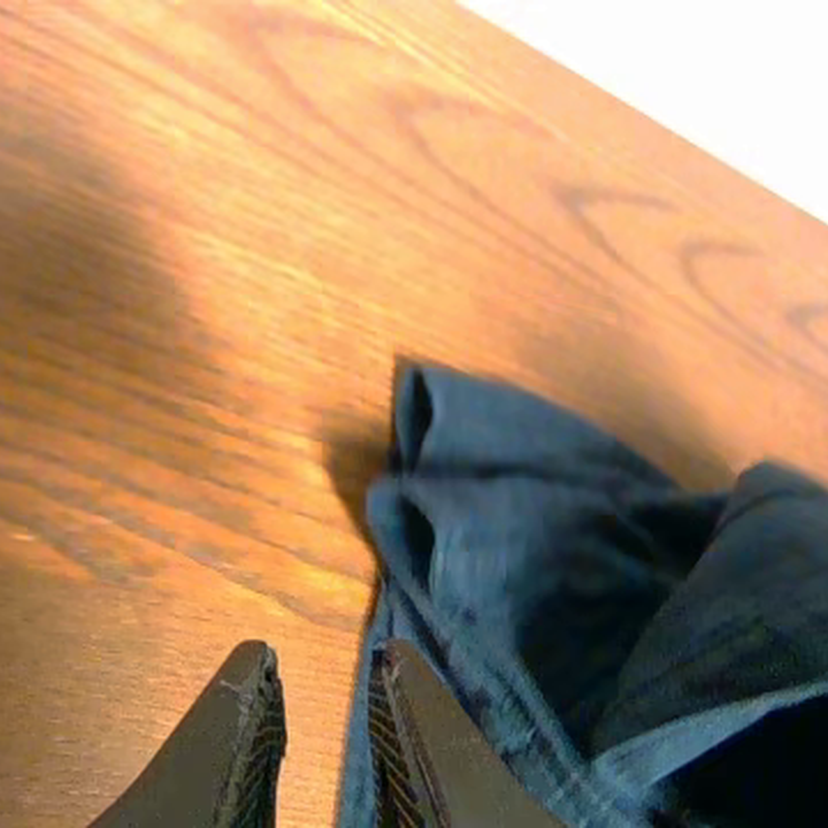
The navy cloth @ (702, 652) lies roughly 0.183 m from the fingertips.
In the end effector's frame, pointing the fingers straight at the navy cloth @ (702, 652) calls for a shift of 0.117 m right and 0.095 m down.
